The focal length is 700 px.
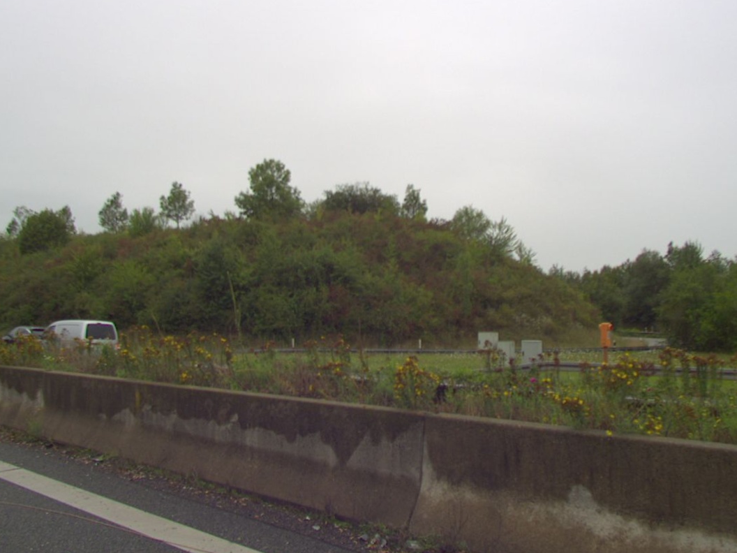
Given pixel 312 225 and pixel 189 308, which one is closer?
pixel 189 308

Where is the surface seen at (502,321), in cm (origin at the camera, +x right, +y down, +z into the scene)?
(1214, 401, 6446)

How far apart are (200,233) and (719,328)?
50.3 metres

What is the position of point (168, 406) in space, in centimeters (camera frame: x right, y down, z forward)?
(-195, 122, 661)

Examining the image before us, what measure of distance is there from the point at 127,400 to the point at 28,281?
75.4 meters

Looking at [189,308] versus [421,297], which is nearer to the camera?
[189,308]

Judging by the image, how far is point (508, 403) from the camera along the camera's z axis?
5.10 m

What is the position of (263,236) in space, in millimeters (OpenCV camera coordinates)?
(-10098, -3704, 66169)

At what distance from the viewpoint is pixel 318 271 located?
196ft

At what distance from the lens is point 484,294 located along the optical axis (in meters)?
64.6

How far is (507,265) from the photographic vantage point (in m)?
76.0

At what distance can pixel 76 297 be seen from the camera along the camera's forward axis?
6501 centimetres

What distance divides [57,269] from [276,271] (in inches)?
1050

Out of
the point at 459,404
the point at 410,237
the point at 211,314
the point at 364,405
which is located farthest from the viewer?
the point at 410,237

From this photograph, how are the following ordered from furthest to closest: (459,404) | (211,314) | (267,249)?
(267,249), (211,314), (459,404)

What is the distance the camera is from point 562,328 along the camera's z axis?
2651 inches

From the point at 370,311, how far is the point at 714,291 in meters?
25.4

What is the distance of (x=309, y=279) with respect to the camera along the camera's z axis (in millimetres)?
58591

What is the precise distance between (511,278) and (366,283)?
18.2 metres

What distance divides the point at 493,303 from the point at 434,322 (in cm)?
877

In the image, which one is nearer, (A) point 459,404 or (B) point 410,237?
(A) point 459,404

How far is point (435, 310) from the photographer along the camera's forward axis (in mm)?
62984

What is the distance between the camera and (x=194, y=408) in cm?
632
